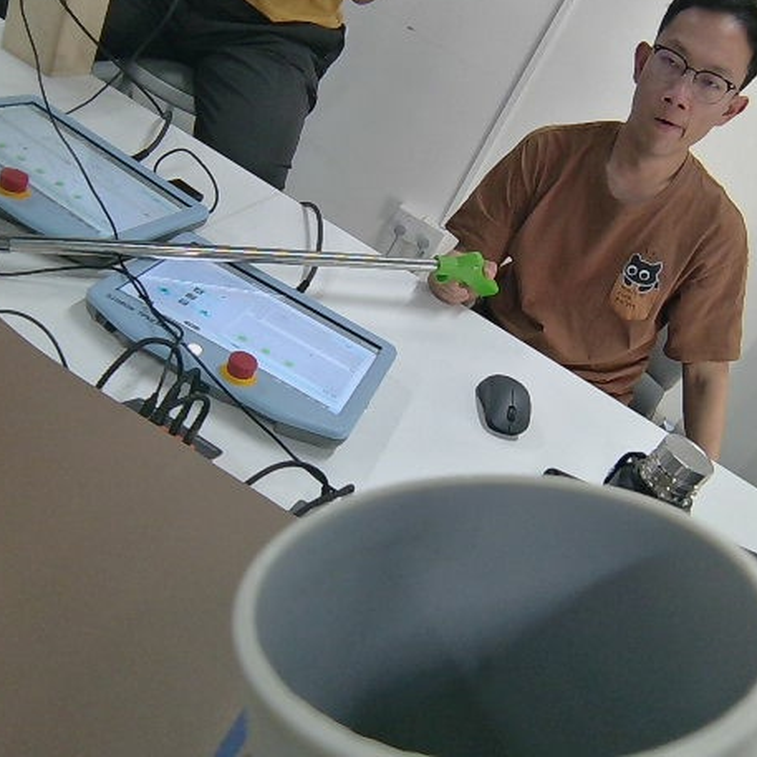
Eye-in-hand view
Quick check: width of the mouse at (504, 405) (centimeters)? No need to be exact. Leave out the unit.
7

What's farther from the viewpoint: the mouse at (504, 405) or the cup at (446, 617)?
mouse

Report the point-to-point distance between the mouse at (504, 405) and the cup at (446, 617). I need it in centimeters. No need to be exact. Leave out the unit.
82

